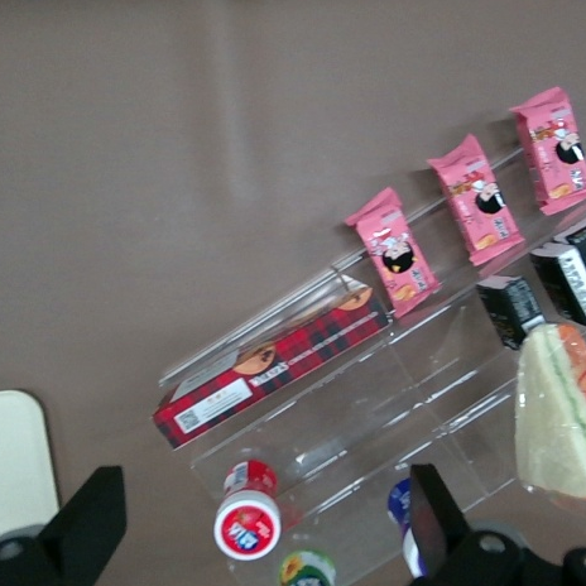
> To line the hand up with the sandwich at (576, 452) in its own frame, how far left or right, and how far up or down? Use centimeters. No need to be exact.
21 cm right, 8 cm down
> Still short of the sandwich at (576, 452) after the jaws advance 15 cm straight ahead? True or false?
True
